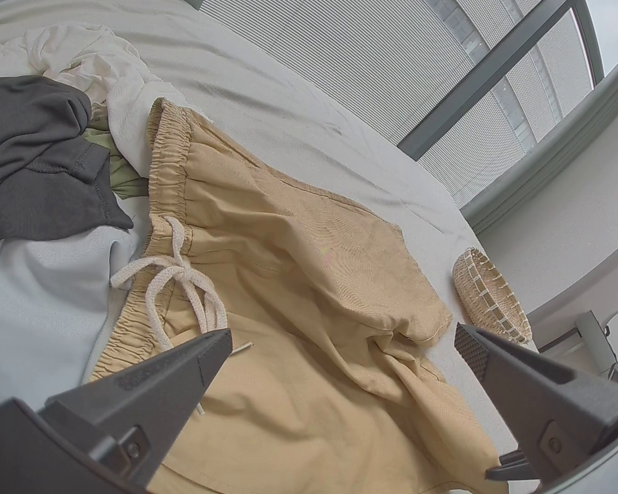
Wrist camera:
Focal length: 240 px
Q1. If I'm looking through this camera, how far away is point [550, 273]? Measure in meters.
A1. Somewhere near 1.198 meters.

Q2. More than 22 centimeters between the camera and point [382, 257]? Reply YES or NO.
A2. YES

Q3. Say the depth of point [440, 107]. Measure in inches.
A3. That's 43.5 inches.

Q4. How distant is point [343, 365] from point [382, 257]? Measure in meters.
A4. ~0.218 meters

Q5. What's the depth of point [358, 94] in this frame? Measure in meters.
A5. Around 1.063 meters.

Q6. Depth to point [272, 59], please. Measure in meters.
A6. That's 0.745 meters.

